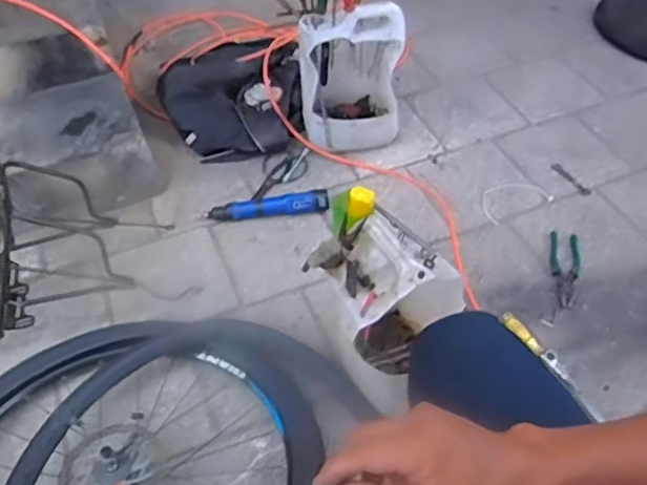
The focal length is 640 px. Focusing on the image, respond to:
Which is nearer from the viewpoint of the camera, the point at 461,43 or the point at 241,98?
the point at 241,98

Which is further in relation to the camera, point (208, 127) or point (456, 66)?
point (456, 66)

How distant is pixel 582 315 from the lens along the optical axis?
1416 millimetres

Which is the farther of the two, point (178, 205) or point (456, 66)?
point (456, 66)

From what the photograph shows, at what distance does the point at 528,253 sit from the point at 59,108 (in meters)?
1.131

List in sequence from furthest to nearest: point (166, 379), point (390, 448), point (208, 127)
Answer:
point (208, 127)
point (166, 379)
point (390, 448)

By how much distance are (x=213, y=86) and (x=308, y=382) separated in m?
0.829

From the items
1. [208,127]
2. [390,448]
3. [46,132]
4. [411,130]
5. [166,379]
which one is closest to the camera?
[390,448]

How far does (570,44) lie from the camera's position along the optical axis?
2282 mm

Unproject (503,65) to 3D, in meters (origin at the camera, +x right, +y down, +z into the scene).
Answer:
(0.587, -0.577, 2.081)

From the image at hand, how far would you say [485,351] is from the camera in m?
0.773

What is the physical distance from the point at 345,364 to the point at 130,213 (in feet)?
1.978

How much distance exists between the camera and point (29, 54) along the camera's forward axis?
1.405 meters

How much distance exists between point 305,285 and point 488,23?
4.454 feet

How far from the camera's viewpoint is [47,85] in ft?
4.777

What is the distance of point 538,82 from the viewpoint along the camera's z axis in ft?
6.728

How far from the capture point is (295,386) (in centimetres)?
114.6

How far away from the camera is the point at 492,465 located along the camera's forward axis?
17.79 inches

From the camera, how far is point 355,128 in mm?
1564

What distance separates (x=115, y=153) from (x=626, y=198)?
131.4 cm

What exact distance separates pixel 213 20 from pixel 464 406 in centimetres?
161.7

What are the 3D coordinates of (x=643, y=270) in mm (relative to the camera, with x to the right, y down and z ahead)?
(774, 67, 1543)

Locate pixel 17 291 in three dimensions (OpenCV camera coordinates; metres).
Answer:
(-0.562, 0.090, 1.171)
